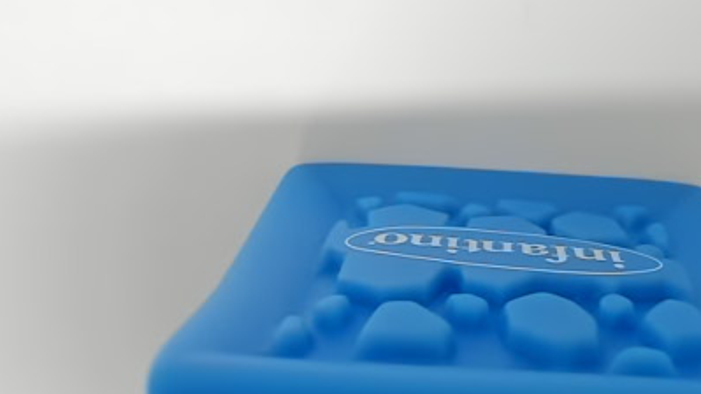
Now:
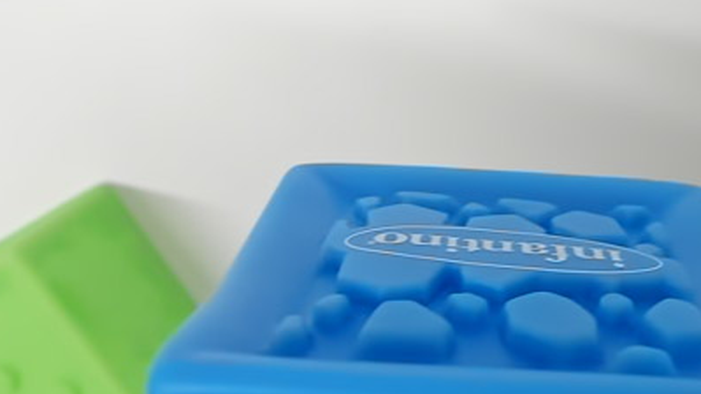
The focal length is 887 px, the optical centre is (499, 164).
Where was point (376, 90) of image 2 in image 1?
out of view
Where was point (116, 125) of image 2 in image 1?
out of view
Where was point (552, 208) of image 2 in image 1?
moved
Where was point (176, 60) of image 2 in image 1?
out of view
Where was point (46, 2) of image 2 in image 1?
out of view
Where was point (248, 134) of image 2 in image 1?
out of view
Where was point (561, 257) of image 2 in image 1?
moved
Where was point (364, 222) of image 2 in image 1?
moved
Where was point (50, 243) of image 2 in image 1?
out of view
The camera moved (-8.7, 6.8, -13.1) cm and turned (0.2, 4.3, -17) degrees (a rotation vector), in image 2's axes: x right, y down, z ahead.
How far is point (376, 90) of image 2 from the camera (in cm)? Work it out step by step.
In image 1: out of view, so can't triangulate
Depth ~ 25.8 cm
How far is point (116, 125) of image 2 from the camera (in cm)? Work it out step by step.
In image 1: out of view, so can't triangulate
Depth ~ 26.1 cm
